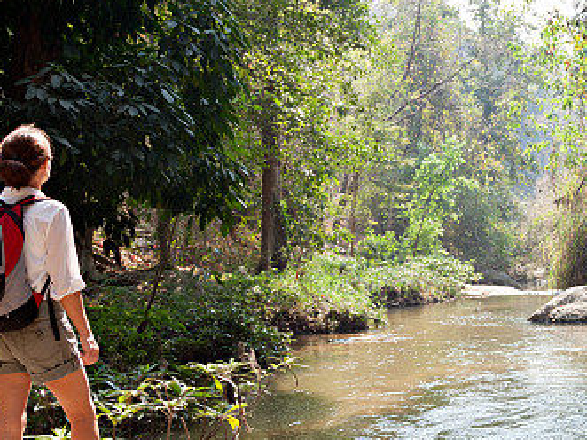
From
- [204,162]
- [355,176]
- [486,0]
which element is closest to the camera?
[204,162]

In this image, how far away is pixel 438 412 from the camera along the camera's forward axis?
882 centimetres

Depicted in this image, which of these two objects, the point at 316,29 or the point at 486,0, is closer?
the point at 316,29

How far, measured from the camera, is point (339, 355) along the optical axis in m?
13.3

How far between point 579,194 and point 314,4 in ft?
38.2

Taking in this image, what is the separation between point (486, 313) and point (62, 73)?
627 inches

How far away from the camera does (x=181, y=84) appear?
7.17 meters

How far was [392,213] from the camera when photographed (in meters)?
34.7

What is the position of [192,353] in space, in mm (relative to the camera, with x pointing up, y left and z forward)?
(-1881, 1341, 10589)

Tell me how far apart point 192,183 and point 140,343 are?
3.55 m

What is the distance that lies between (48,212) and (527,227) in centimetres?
3395

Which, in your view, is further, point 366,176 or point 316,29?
point 366,176

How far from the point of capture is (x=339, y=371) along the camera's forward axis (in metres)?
11.7

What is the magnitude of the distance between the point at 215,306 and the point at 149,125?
5.98 metres

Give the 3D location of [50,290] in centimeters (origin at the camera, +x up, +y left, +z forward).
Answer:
(-31, 100, 337)

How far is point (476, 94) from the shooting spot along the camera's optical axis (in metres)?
41.6

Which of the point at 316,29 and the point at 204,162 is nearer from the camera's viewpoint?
the point at 204,162

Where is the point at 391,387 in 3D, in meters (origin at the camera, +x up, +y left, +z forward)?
(-2.42, -1.41, 10.33)

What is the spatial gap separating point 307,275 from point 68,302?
14.6 meters

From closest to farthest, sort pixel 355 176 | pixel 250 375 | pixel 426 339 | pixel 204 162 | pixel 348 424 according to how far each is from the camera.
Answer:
pixel 204 162 < pixel 348 424 < pixel 250 375 < pixel 426 339 < pixel 355 176

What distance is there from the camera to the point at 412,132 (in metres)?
38.6

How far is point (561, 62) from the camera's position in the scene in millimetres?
11268

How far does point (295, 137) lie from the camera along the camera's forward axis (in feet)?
56.5
